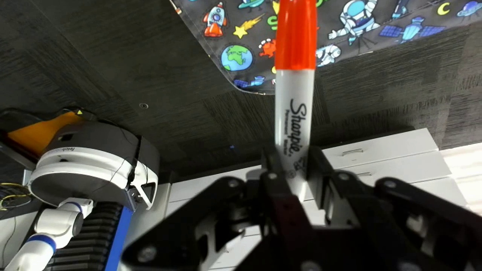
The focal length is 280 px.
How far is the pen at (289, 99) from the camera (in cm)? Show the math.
True size: about 2.1 cm
Opposite edges: (275, 99), (313, 100)
Size in the image = sqrt((313 - 275)^2 + (100 - 99)^2) = 38 px
Distance = focal length * true size / size in the image = 280 * 2.1 / 38 = 15.5 cm
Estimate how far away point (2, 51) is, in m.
1.232
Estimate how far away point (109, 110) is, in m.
1.536
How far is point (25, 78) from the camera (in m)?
1.356
